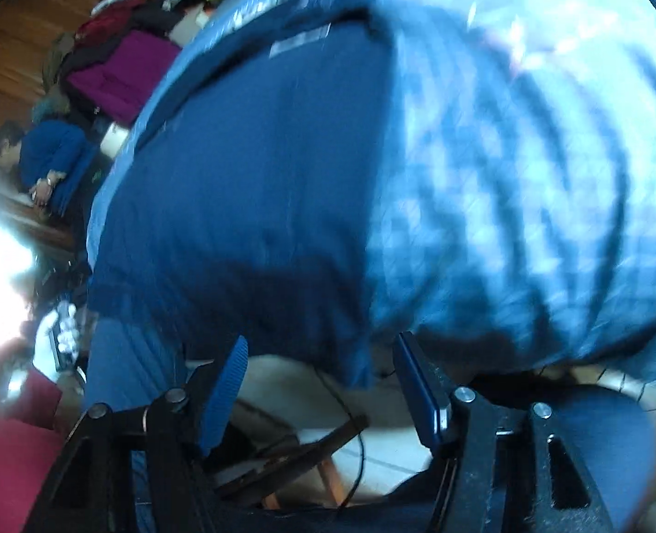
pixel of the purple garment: x=123, y=74
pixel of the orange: not in the image
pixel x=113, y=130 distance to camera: 89.4 cm
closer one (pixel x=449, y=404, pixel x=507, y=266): pixel x=449, y=404
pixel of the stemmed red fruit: stemmed red fruit not found
